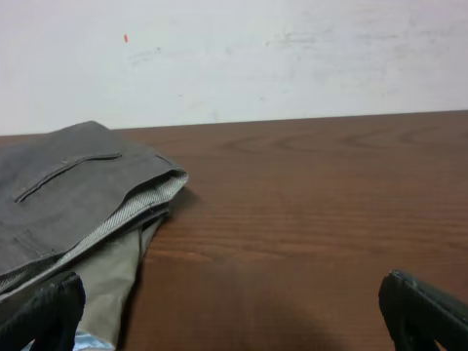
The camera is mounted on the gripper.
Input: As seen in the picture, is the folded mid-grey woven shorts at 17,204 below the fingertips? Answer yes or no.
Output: no
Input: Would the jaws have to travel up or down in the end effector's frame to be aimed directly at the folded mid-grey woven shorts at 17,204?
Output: down
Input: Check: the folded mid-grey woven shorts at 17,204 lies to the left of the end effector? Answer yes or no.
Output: yes
